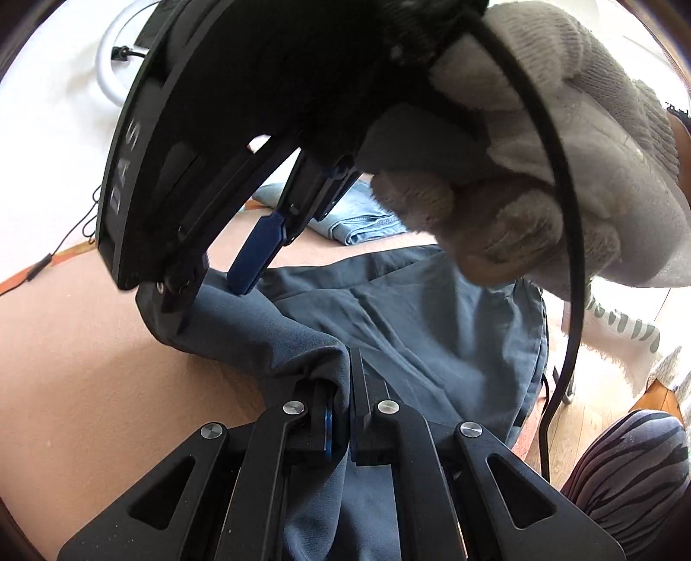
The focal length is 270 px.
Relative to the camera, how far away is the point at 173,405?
14.4cm

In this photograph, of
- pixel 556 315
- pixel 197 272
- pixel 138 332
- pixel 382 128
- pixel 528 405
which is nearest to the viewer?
pixel 382 128

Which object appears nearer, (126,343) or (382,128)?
(382,128)

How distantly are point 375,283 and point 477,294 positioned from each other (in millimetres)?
119

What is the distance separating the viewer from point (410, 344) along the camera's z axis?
0.219 metres

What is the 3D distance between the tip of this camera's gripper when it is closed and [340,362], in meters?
0.025

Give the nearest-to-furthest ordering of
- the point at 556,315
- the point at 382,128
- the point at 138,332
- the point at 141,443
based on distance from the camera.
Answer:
the point at 382,128 → the point at 141,443 → the point at 138,332 → the point at 556,315

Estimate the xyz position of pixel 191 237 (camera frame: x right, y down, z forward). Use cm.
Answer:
(-4.7, -1.5, 7.4)

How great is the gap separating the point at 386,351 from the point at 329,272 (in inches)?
4.02

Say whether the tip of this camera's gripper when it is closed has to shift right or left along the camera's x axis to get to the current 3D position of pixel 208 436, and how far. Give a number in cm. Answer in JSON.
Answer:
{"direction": "left", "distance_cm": 3.7}

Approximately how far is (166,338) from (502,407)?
223mm

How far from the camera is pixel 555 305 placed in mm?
345

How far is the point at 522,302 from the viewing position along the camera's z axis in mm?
247

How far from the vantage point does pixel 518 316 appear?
0.757 ft

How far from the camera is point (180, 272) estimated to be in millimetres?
78

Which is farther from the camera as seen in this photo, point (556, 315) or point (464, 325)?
point (556, 315)

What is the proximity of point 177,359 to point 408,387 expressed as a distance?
0.181 m

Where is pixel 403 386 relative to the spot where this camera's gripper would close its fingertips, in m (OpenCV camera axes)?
(0.045, 0.037, 0.049)

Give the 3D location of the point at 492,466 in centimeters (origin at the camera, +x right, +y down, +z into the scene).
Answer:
(4.2, 5.0, 5.2)

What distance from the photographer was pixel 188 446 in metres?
0.055

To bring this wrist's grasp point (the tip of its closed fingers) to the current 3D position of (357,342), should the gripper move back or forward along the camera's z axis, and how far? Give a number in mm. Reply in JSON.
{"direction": "forward", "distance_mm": 83}

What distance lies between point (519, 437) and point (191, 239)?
245 millimetres

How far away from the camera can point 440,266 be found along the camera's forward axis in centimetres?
29.7

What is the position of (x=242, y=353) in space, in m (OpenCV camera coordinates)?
(-0.047, 0.032, 0.119)

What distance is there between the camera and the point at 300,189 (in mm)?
119

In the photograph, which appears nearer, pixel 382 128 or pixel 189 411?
pixel 382 128

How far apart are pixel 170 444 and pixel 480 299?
0.311m
